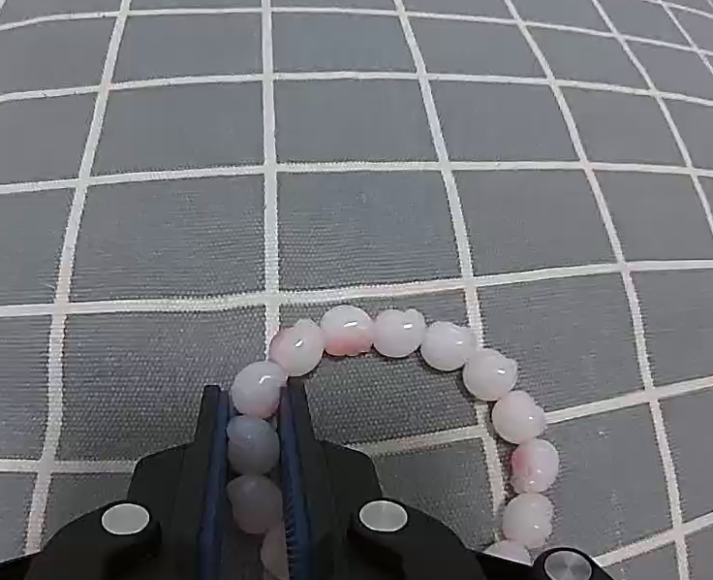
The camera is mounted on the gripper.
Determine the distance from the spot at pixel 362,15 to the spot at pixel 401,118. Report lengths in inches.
about 2.1 in

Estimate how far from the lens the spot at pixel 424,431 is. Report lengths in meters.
about 0.130 m

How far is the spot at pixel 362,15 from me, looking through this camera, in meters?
about 0.198 m

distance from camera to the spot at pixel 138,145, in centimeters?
about 15.3 cm

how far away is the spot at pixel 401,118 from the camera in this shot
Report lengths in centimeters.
about 17.4 cm

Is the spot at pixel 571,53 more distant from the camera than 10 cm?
yes

